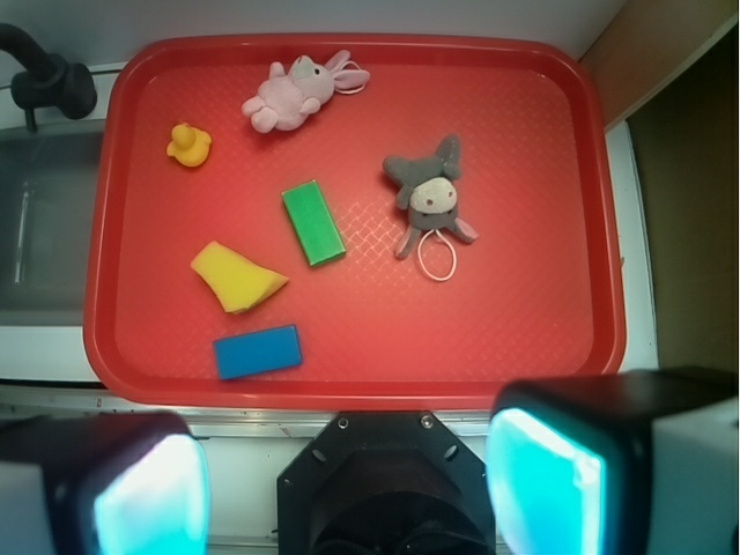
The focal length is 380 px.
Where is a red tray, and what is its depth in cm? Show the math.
Pixel: (486, 357)
Edge pixels: (94, 222), (614, 222)
Span in the image = 614 - 94 = 520 px
True span: about 40.2 cm
Depth = focal length * true span / span in the image = 380 * 40.2 / 520 = 29.4 cm
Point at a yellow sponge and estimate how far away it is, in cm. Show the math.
Pixel: (236, 279)
Edge pixels: (214, 240), (261, 301)
Span in the image = sqrt((261 - 214)^2 + (301 - 240)^2) = 77 px
True span: about 5.4 cm
Depth = focal length * true span / span in the image = 380 * 5.4 / 77 = 26.6 cm
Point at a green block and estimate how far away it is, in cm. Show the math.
Pixel: (313, 222)
Edge pixels: (297, 186), (329, 260)
Span in the image = sqrt((329 - 297)^2 + (260 - 186)^2) = 81 px
True span: about 6.0 cm
Depth = focal length * true span / span in the image = 380 * 6.0 / 81 = 28.1 cm
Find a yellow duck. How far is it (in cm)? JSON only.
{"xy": [187, 146], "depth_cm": 28.8}
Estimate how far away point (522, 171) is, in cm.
30.0
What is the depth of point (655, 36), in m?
0.23
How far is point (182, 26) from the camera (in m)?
0.29
